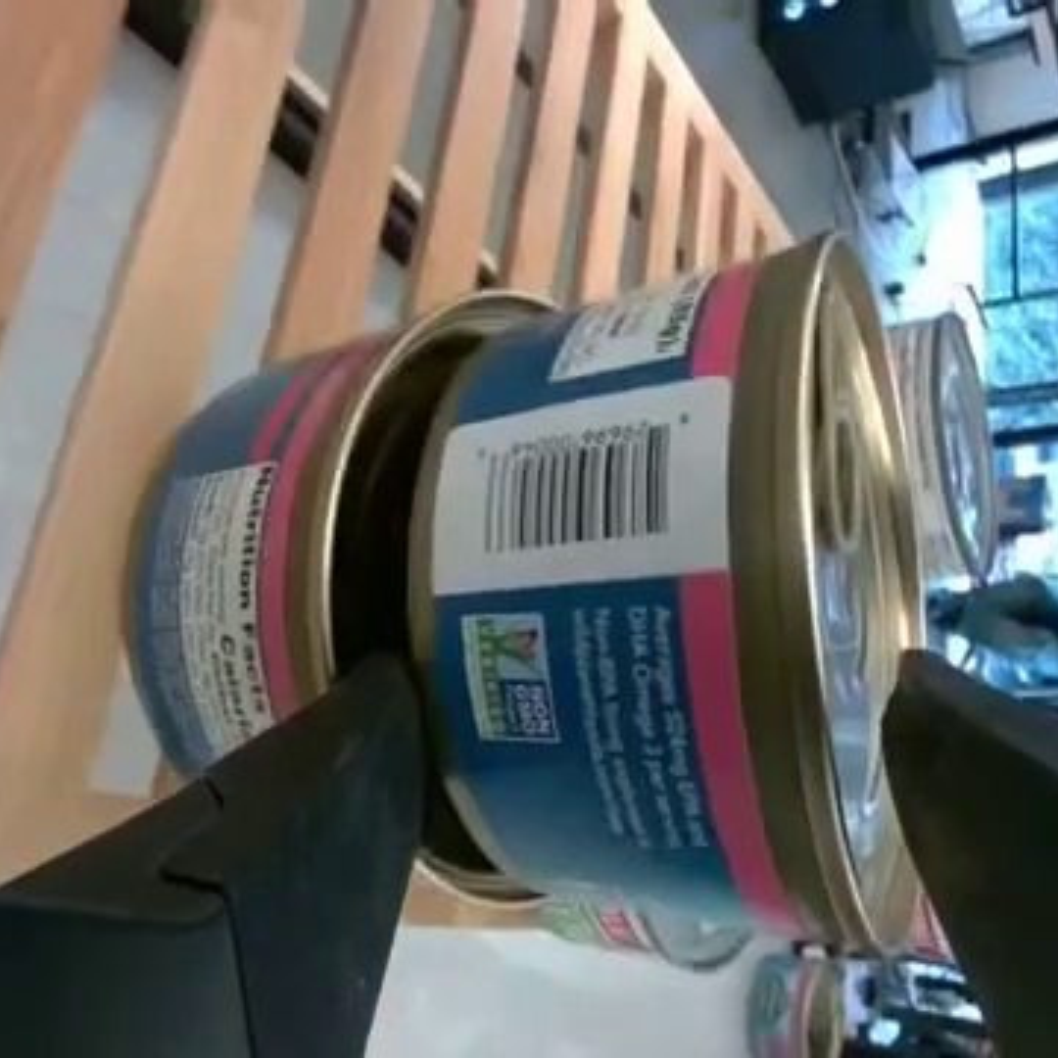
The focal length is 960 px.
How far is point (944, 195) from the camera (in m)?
4.241
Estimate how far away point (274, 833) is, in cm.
6.5
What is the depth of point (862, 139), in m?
3.783
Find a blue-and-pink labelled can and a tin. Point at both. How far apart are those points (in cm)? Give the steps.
Blue-and-pink labelled can: pixel (583, 606), depth ≈ 9.6 cm
Tin: pixel (941, 383), depth ≈ 28.6 cm
Offset across the image ≈ 12.5 cm
Depth offset = 28.6 - 9.6 = 19.0 cm
Straight-line distance = √(offset across the image² + depth offset²) = √(12.5² + 19.0²) = 22.7 cm
